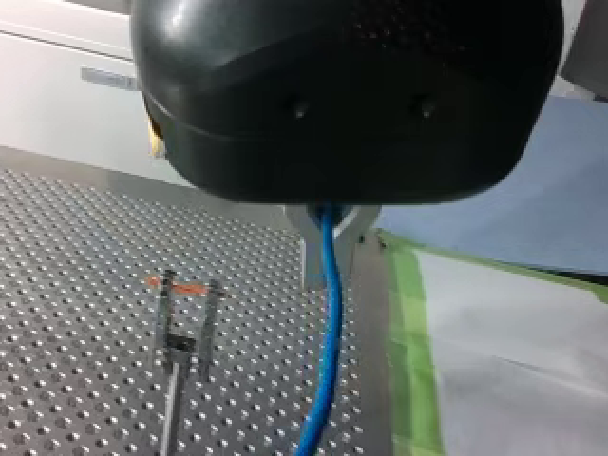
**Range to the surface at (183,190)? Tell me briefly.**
Roughly 0.753 m.

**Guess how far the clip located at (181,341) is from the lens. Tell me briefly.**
Roughly 0.310 m.

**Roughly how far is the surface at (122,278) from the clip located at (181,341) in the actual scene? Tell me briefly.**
My estimate is 0.272 m.

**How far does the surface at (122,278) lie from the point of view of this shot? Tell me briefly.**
It's about 0.558 m away.

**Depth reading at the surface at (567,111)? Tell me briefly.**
It's about 1.121 m away.

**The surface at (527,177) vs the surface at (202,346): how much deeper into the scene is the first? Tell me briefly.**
0.645 m, approximately.

